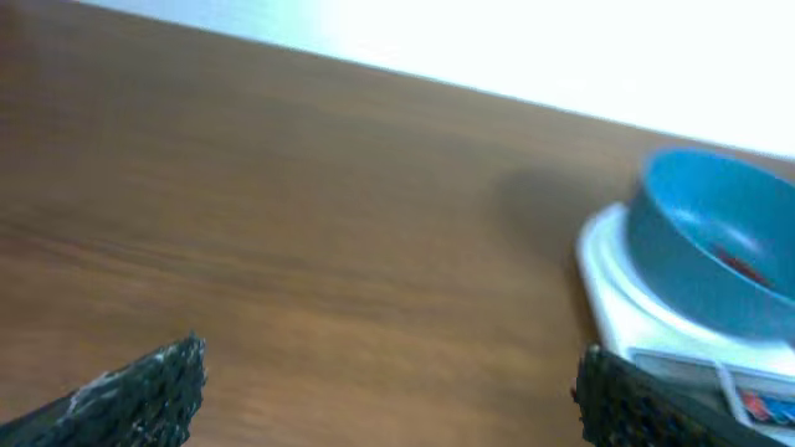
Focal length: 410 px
(1) In the end effector's frame, what displacement reaches the scale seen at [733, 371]?
Solution: The move that takes the tool tip to the scale, in its own frame, is 0.240 m to the right, 0.148 m down and 0.140 m forward.
(2) Tell me the along-axis distance from the gripper's tips to the teal bowl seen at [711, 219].
Solution: Depth-wise, along the approach, the teal bowl lies in front of the fingers by 0.256 m.
(3) Is the target, the teal bowl, left or right of where the fingers are?
Solution: Relative to the gripper, the teal bowl is on the right.
